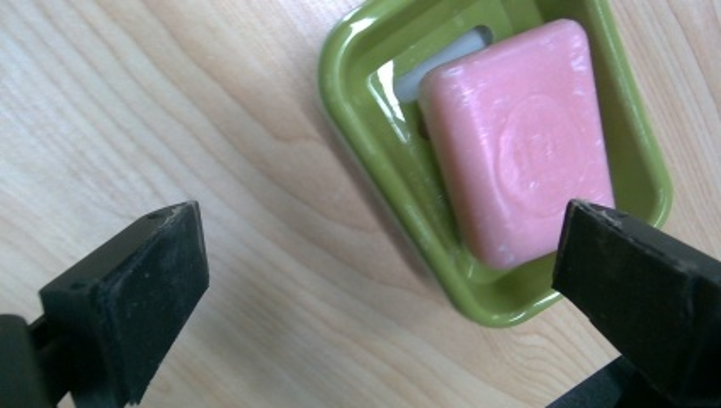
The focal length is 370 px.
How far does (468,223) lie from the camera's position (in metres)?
0.14

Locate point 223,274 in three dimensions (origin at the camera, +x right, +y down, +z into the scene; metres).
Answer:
(-0.061, 0.032, 0.164)

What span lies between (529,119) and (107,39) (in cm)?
15.3

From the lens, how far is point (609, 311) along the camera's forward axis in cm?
7.5

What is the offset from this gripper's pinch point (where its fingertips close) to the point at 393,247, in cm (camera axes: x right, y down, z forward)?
(0.7, 1.3, 5.7)

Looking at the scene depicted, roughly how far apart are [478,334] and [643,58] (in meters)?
0.15

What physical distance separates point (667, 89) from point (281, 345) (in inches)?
8.45

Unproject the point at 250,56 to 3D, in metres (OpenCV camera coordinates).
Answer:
(-0.042, -0.056, 0.142)

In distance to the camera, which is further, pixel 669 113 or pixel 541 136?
pixel 669 113

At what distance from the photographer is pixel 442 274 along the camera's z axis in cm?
13.5

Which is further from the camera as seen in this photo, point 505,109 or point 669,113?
point 669,113

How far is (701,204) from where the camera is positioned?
7.27 inches

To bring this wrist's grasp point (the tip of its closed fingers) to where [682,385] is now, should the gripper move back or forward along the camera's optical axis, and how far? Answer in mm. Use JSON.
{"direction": "back", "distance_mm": 52}

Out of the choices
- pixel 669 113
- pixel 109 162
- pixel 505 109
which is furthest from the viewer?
pixel 669 113

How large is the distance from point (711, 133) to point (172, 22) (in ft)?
0.79

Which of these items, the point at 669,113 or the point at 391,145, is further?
the point at 669,113

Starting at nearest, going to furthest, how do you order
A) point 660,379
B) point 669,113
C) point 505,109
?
point 660,379, point 505,109, point 669,113

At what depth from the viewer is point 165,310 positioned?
7.3 centimetres

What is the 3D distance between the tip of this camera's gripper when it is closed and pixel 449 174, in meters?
0.03

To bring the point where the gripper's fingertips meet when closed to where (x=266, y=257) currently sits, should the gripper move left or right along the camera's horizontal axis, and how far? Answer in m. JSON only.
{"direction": "left", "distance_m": 0.050}

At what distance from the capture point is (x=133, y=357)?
0.06 meters

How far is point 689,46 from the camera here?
163 millimetres

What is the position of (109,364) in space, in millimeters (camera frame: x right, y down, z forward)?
(-39, 25, 58)

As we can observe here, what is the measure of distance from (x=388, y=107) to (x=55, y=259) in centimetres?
15.2

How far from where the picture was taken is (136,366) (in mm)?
63

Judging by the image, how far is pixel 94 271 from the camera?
0.192ft

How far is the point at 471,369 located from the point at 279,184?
0.457 feet
